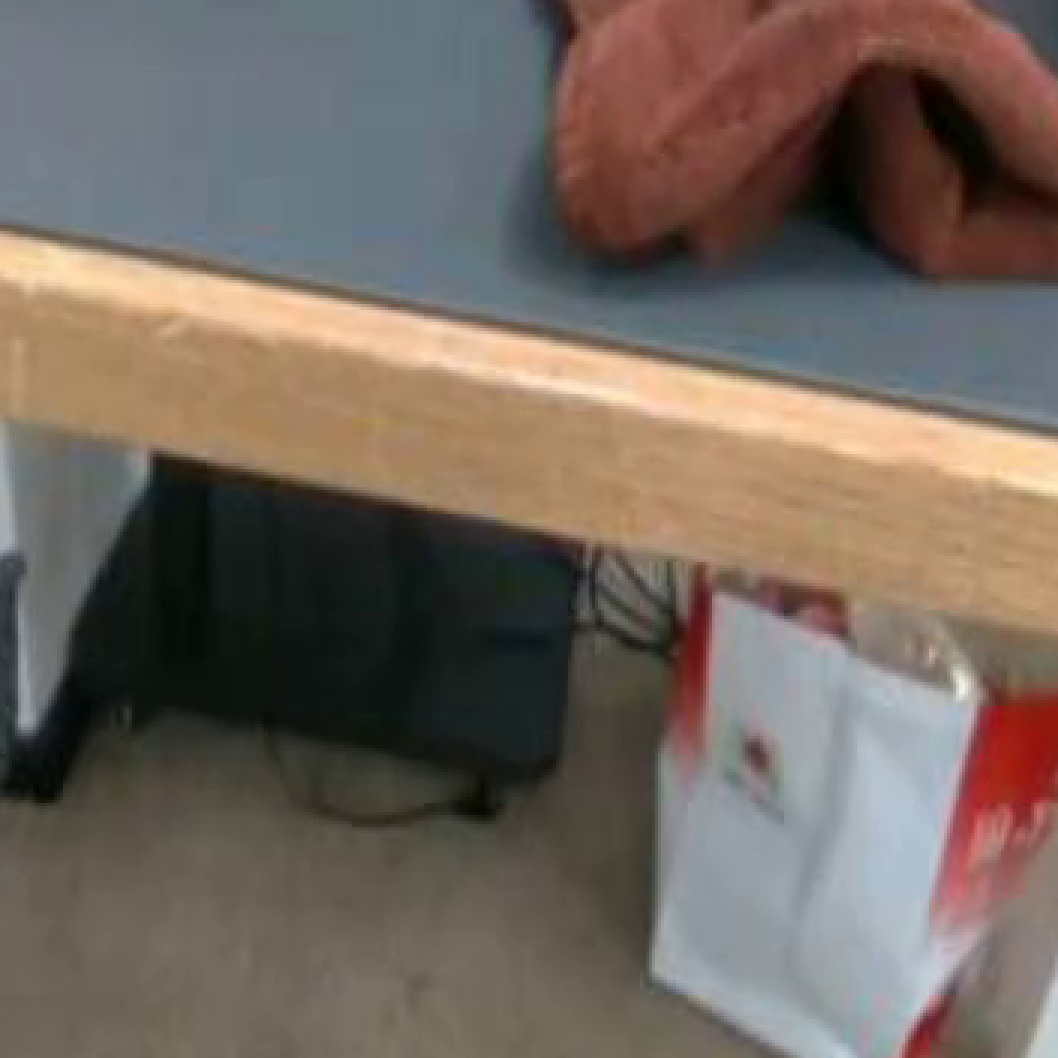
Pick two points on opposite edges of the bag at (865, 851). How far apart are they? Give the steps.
Actual span ≈ 24.0 cm
Opposite edges: (660, 768), (997, 904)
Span in the image = √((997 - 660)² + (904 - 768)²) = 363 px
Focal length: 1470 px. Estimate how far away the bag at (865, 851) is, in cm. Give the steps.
Depth = focal length × actual span / span in the image = 1470 × 24.0 / 363 = 97.2 cm
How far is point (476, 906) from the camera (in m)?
1.154
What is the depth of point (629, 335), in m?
0.253
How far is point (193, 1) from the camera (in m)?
0.337
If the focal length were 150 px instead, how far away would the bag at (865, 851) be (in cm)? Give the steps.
Depth = focal length × actual span / span in the image = 150 × 24.0 / 363 = 9.9 cm
